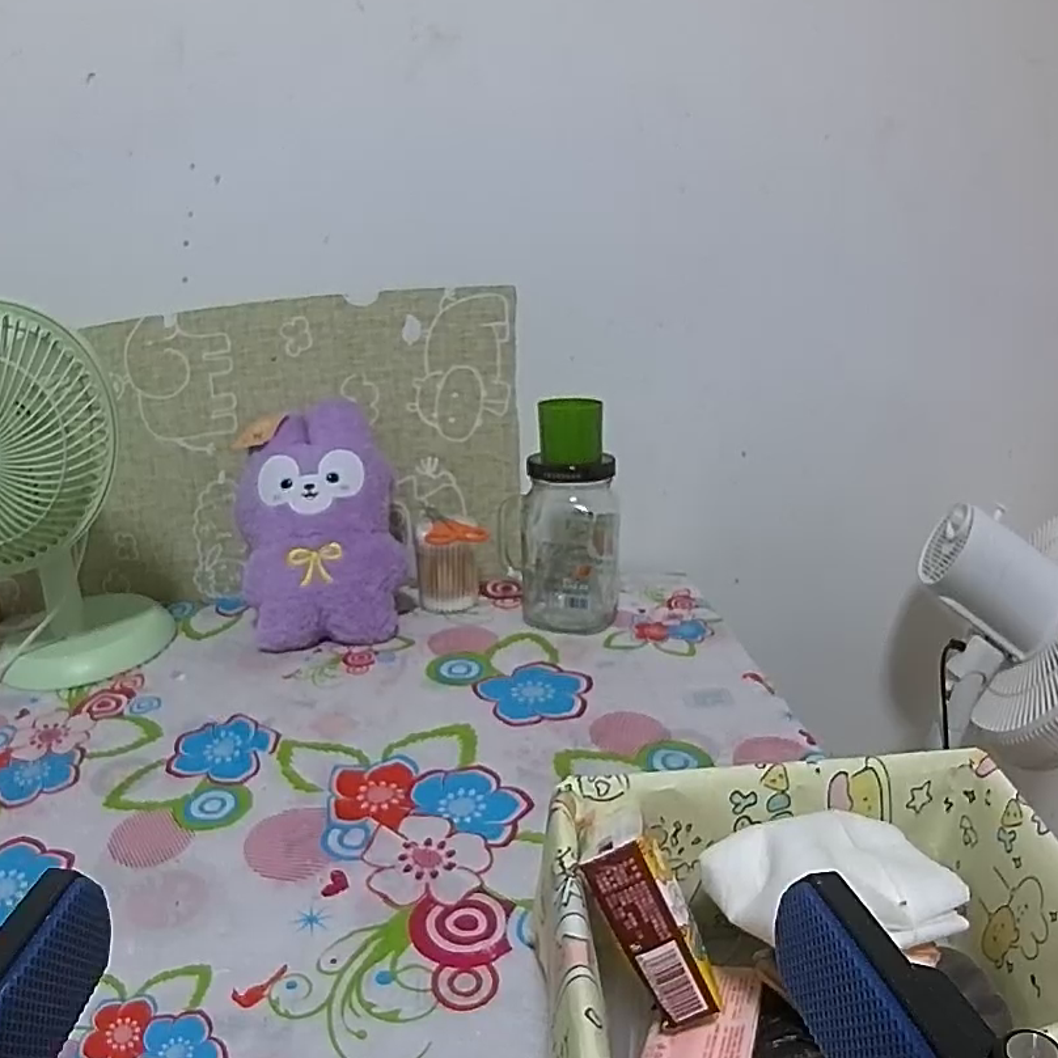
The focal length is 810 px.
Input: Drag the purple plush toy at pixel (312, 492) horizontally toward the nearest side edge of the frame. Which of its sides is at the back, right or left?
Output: Right.
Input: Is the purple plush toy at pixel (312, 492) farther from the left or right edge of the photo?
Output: Right.
